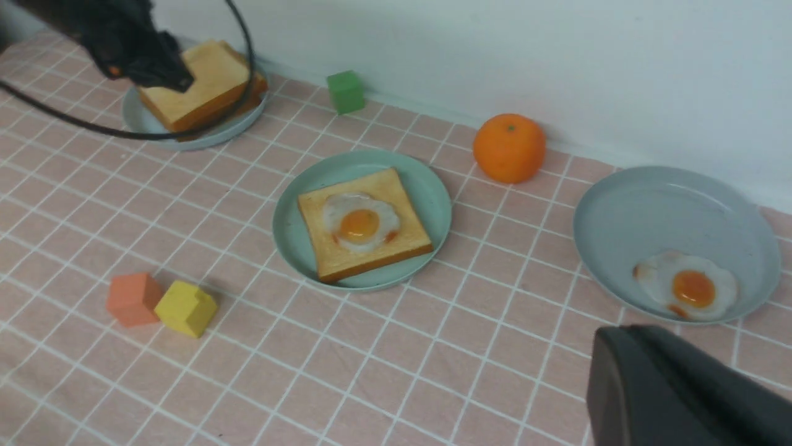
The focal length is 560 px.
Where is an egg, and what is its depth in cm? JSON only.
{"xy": [694, 288], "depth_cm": 52.0}
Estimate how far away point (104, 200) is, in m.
0.66
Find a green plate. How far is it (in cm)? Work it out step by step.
Position in the image: (359, 163)
Endpoints: (273, 221), (451, 221)
Apparent size = 451 - 273 = 178 px
Physical size ≈ 19.0 cm
Depth = focal length · physical size / apparent size = 560 · 19.0 / 178 = 59.8 cm
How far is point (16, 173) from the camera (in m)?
0.70
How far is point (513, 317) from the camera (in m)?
0.53
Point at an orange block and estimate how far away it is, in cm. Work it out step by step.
Position in the image: (136, 292)
Endpoints: (131, 275), (138, 324)
Apparent size = √((138 - 131)² + (324 - 275)²) = 49 px
Physical size ≈ 4.8 cm
Depth = focal length · physical size / apparent size = 560 · 4.8 / 49 = 54.9 cm
